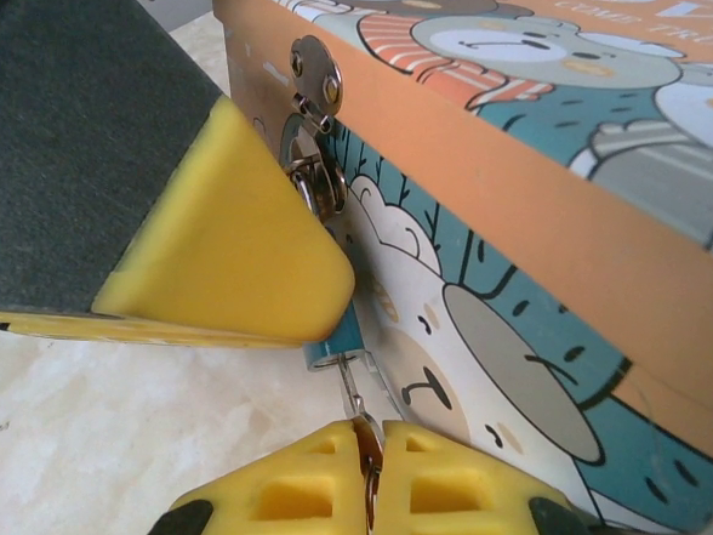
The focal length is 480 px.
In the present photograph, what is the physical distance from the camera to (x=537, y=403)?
6.6cm

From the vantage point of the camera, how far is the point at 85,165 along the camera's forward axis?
63mm

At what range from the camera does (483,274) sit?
0.068m

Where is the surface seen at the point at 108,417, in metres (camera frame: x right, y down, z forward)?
(-0.093, 0.057, 0.179)

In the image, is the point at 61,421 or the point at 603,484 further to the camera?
the point at 61,421

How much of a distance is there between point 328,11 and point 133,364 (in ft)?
0.523

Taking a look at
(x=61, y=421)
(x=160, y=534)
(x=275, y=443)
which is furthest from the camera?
(x=61, y=421)

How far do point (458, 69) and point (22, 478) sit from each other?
0.652ft

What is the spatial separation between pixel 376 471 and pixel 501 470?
0.75 inches

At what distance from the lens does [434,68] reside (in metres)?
0.069

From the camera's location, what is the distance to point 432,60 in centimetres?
7.1

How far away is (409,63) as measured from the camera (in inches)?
2.79

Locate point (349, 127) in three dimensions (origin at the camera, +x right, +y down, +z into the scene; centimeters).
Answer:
(-0.1, -2.6, 9.0)

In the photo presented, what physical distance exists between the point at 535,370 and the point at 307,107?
73mm

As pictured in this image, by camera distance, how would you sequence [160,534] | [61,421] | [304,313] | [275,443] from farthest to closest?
[61,421]
[275,443]
[304,313]
[160,534]

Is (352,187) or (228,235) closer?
(228,235)

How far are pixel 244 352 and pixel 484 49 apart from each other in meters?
0.142

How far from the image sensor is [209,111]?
0.069 metres

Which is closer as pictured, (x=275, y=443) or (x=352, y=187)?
(x=352, y=187)

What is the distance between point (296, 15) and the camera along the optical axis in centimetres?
9.7

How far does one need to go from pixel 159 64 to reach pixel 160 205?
0.068ft

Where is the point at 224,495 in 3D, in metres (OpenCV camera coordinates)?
(-0.018, 0.031, 0.065)

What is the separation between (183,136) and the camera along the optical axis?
0.068 m
